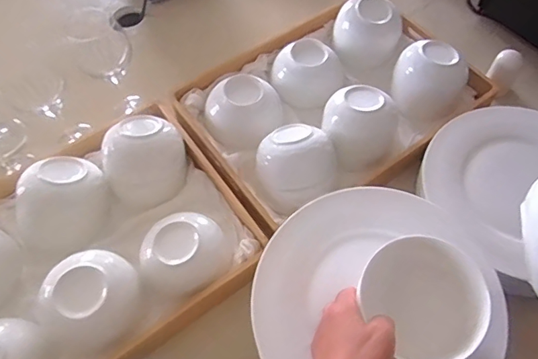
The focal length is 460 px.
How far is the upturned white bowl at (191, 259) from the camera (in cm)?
55.4
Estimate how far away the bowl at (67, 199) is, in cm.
58.0
